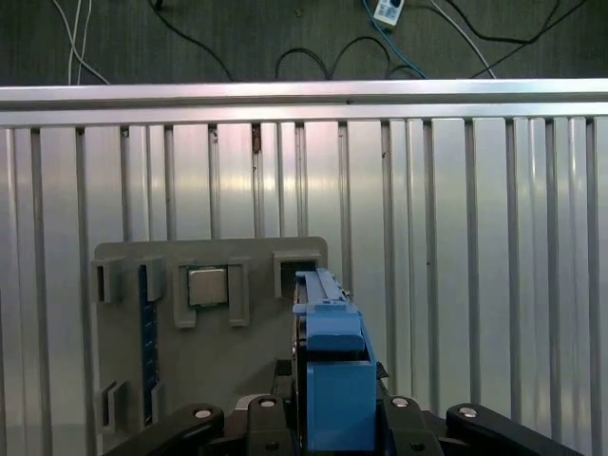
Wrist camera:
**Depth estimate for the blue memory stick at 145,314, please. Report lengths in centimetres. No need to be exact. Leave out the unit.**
32

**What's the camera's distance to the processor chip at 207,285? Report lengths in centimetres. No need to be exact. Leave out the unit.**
33

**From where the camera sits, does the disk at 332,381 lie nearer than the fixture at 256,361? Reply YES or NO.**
YES

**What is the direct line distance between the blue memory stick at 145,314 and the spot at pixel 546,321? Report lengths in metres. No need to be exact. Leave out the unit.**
0.37

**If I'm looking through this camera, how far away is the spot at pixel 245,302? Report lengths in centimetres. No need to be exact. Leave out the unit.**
33

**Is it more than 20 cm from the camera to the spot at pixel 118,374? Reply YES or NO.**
YES

